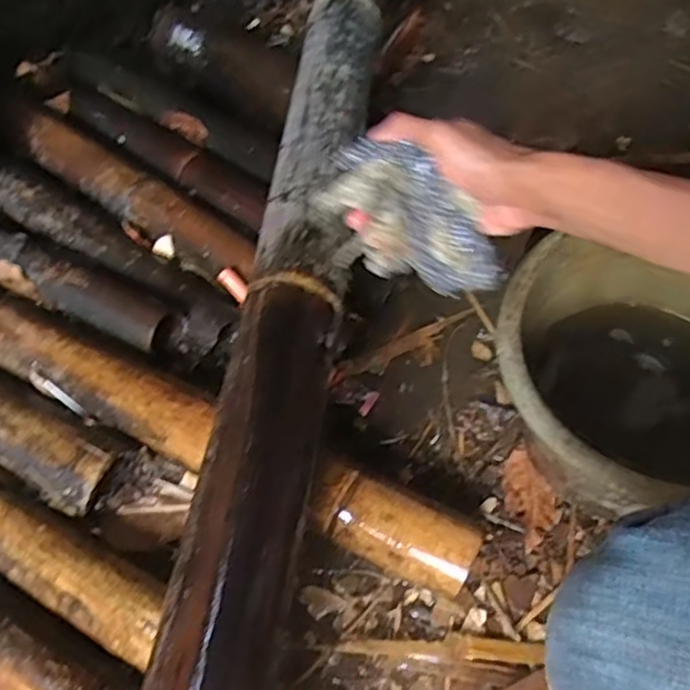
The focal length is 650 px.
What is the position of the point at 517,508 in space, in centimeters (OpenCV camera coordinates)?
(17.3, 16.4, 65.2)

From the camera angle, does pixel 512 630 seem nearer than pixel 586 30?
Yes

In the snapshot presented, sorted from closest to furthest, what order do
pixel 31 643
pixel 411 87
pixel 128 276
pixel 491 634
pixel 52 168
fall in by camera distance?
1. pixel 31 643
2. pixel 491 634
3. pixel 128 276
4. pixel 52 168
5. pixel 411 87

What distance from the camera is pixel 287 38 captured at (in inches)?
45.20

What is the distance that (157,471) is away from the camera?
0.65 metres

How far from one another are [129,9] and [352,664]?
101.5 cm

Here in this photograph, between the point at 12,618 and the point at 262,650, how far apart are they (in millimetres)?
234

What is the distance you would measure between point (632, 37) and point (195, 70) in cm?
67.5

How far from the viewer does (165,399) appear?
640 millimetres

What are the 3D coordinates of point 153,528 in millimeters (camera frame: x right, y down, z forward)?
(-180, 172, 609)

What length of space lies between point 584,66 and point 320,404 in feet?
2.44

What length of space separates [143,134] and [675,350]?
0.72 meters

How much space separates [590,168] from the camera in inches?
16.20

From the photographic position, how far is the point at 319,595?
23.47 inches

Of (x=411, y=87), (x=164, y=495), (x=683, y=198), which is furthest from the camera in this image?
(x=411, y=87)

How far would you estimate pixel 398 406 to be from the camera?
723 millimetres

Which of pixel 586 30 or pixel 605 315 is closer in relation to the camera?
pixel 605 315

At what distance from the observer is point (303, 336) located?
556mm

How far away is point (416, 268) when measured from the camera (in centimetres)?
53.2

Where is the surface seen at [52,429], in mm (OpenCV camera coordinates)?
(-279, 81, 621)

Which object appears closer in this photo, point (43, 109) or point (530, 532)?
point (530, 532)

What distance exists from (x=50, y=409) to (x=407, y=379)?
0.38 metres

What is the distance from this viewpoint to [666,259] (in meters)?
0.41
